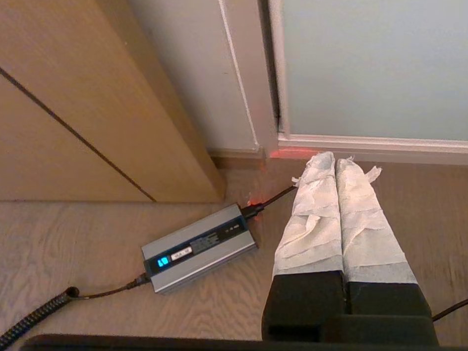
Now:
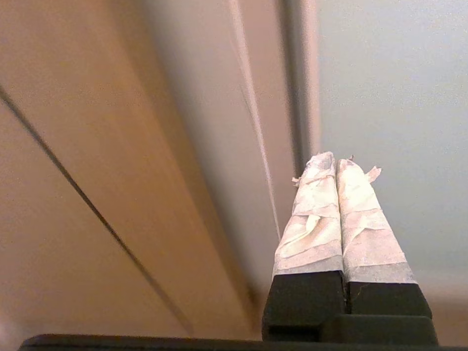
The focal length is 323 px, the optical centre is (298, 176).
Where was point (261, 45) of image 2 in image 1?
out of view
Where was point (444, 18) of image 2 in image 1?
out of view
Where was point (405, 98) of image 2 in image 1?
out of view
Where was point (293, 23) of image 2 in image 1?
out of view
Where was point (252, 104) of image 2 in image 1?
out of view
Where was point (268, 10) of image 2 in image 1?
out of view
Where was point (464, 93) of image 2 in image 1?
out of view
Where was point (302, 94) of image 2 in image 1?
out of view
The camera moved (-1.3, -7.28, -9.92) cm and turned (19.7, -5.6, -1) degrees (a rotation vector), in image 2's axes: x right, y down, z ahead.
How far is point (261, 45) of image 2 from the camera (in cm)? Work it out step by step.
In image 1: out of view, so can't triangulate
Estimated depth ~ 42.3 cm
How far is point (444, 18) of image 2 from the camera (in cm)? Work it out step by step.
In image 1: out of view, so can't triangulate
Estimated depth ~ 40.3 cm
